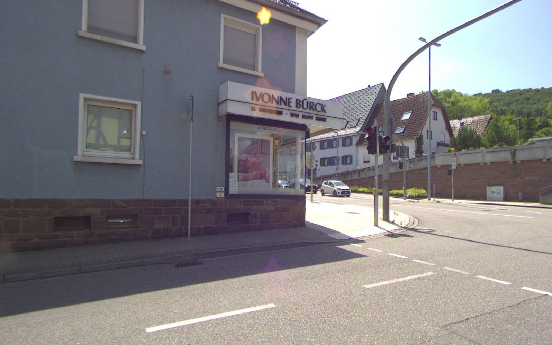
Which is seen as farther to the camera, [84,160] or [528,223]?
[528,223]

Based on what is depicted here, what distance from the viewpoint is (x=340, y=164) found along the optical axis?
55.2 meters

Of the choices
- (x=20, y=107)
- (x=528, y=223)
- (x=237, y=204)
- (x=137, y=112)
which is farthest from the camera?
(x=528, y=223)

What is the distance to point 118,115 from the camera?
8.40 meters

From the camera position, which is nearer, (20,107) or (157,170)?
(20,107)

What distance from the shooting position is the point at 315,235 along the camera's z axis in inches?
350

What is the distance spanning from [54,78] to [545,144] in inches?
1355

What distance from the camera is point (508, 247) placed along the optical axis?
294 inches

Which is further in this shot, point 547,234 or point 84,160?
point 547,234

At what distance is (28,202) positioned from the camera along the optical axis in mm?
7150

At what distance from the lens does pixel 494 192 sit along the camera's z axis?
103 ft

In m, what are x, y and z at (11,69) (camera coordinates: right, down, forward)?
(-5.40, -2.02, 7.10)

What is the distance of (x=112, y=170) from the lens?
8.04 metres

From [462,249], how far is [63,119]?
30.0 feet

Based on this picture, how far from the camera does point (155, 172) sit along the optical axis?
337 inches

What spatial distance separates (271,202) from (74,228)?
16.6 ft

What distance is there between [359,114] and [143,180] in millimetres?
50090

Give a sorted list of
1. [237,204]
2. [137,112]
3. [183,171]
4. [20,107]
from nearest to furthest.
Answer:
[20,107] < [137,112] < [183,171] < [237,204]

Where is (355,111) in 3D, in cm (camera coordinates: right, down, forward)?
(1312, -964, 5631)

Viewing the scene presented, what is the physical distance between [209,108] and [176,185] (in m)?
2.21

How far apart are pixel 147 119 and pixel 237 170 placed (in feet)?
9.71

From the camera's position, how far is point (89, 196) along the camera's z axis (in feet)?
25.5

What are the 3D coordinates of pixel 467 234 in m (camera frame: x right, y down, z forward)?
(5.23, 1.63, 9.18)
